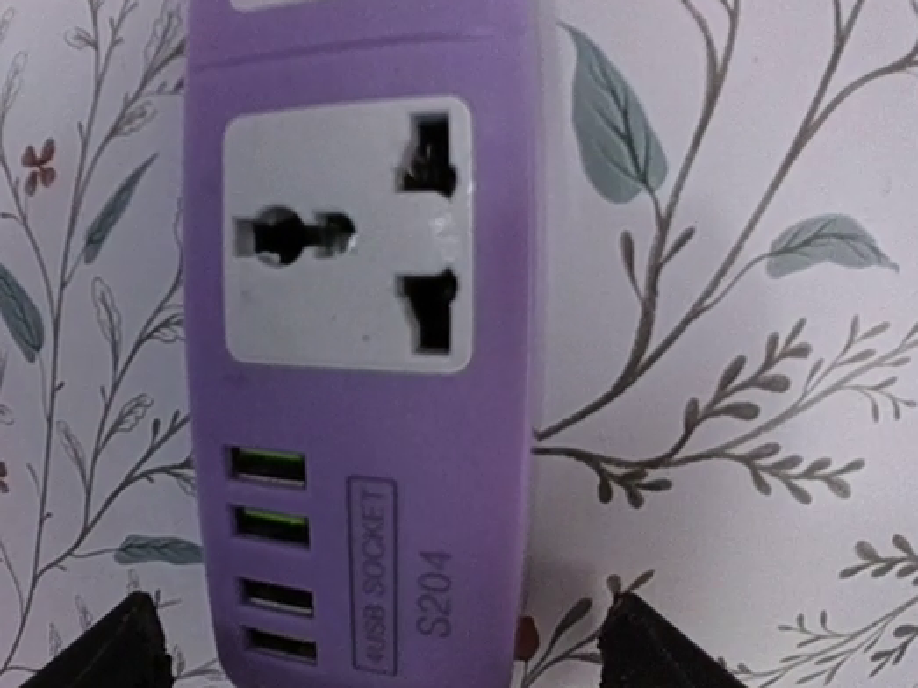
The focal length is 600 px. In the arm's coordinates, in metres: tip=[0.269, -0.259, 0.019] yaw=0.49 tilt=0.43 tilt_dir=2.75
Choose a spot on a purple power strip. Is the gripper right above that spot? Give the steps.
Purple power strip: pixel (411, 497)
Spot straight below the gripper: (382, 635)
Offset right in the picture: about 0.008 m
Offset up in the picture: about 0.031 m
Picture right, in the arm's axes = (cos(yaw), sin(yaw)) = (cos(0.49), sin(0.49)) = (0.882, 0.471)
Picture up, in the arm's axes = (-sin(yaw), cos(yaw)) = (-0.471, 0.882)
Move = offset right * picture right + offset up * picture up = 0.008 * (0.882, 0.471) + 0.031 * (-0.471, 0.882) = (-0.008, 0.031) m
New position = tip + move = (0.269, -0.259) + (-0.008, 0.031) = (0.261, -0.228) m
Distance to move = sqrt((-0.008)^2 + 0.031^2) = 0.032 m
Lined up (within 0.02 m)? 0.032 >= 0.02, so no
